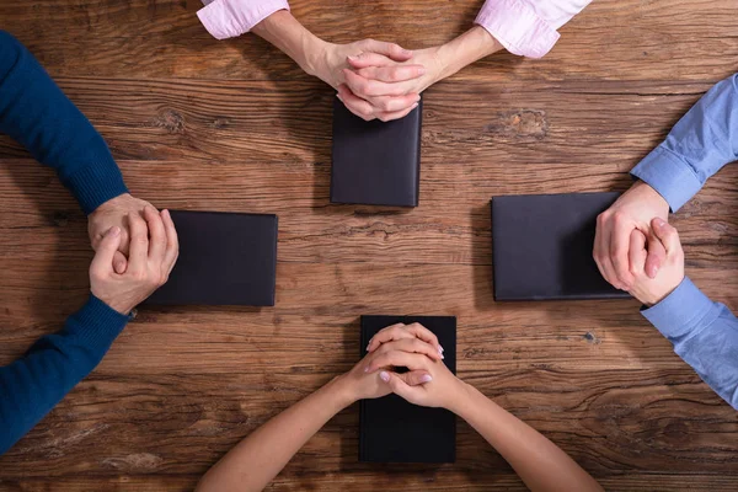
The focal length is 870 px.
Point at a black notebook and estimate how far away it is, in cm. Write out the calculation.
Pixel: (404, 417)
Endpoints: (402, 461), (417, 316)
Apparent size = sqrt((417 - 402)^2 + (461 - 316)^2) = 146 px
Physical size: about 20.5 cm
Distance from the camera = focal length * physical size / apparent size = 870 * 20.5 / 146 = 122.2 cm
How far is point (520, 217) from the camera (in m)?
1.220
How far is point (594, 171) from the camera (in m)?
1.255
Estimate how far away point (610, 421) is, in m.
1.245
